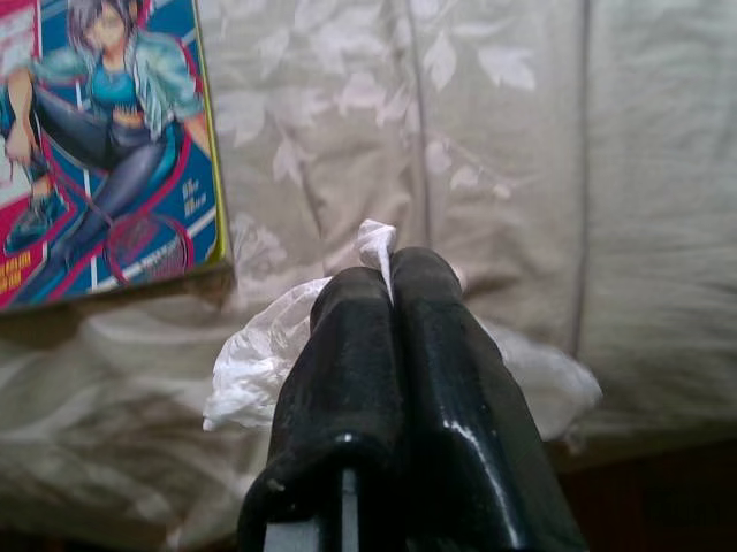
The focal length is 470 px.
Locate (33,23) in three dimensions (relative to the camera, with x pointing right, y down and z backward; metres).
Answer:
(-0.203, -0.147, -0.277)

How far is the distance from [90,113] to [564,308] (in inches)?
11.46

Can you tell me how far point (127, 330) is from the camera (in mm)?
245

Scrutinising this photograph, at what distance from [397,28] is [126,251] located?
21.4 centimetres

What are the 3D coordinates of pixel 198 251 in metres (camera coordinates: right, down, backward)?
(-0.091, -0.009, -0.242)

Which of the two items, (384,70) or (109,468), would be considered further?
(384,70)

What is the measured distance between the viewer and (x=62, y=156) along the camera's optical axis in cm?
25.5

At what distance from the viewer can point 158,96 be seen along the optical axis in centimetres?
26.5

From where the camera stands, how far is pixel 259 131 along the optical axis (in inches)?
10.89

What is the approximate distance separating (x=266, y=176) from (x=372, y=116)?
0.07 meters

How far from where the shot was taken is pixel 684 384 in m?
0.27

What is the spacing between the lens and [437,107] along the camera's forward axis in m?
0.28

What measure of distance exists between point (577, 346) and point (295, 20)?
0.27 metres

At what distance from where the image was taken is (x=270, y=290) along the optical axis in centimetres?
24.9

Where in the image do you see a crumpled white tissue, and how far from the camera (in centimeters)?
(259, 363), 11.9 centimeters

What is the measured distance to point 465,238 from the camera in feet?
0.86

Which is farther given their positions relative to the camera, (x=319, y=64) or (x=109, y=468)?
(x=319, y=64)
